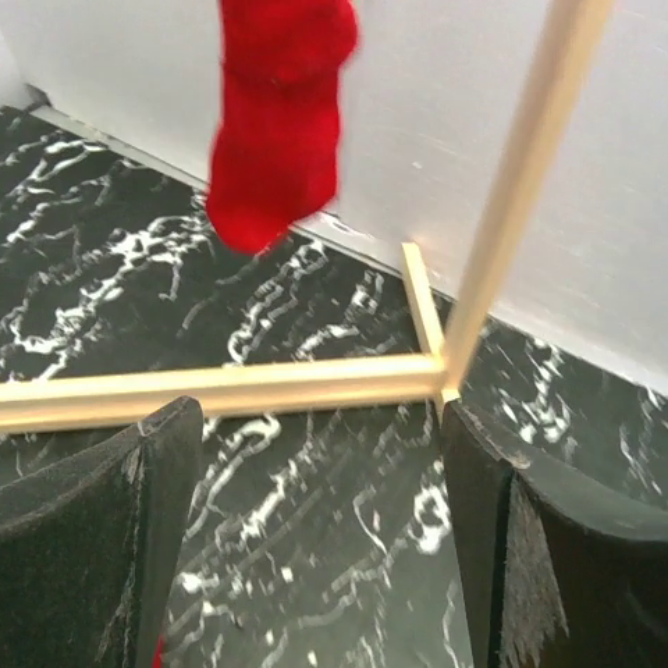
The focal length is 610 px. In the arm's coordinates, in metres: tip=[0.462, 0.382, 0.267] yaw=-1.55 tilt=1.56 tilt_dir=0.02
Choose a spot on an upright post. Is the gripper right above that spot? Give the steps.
Upright post: at (526, 167)
Going straight down, the gripper lands at: (312, 648)
Gap right in the image ≈ 0.091 m
Gap up in the image ≈ 0.151 m
Image right, in the arm's axes = (cos(yaw), sin(yaw)) = (cos(-1.55), sin(-1.55)) = (0.021, -1.000)
Image up, in the arm's axes = (-sin(yaw), cos(yaw)) = (1.000, 0.021)
Move = gap right · image right + gap up · image up = 0.091 · (0.021, -1.000) + 0.151 · (1.000, 0.021) = (0.153, -0.088) m
Goal = tip + move = (0.462, 0.382) + (0.153, -0.088) = (0.615, 0.294) m
Length of the move = √(0.153² + (-0.088)²) = 0.177 m
Lined up (within 0.02 m)? 0.177 ≥ 0.02, so no
